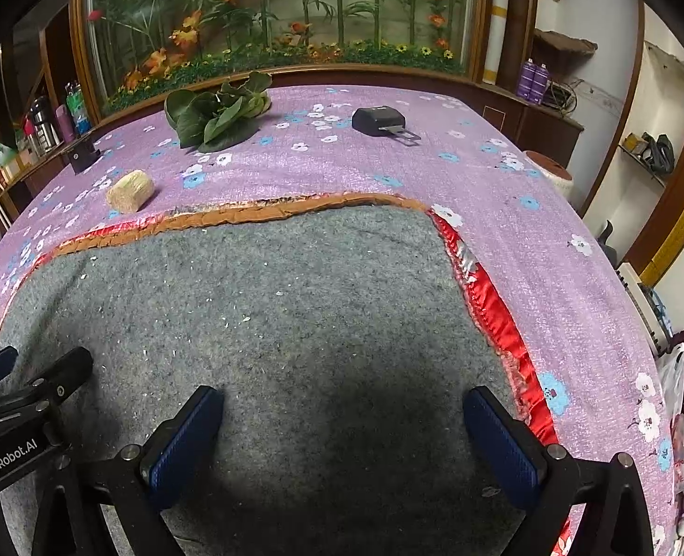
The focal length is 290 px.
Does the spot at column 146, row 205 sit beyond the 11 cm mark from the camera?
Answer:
yes
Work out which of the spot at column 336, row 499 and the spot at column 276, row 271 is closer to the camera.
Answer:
the spot at column 336, row 499
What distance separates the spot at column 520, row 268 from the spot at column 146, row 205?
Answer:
31.2 cm
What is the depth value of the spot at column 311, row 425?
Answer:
10.2 cm
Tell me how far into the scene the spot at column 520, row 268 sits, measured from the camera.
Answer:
16.5 cm
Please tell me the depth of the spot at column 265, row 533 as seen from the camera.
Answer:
7.1 cm
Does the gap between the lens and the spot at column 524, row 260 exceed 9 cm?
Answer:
yes
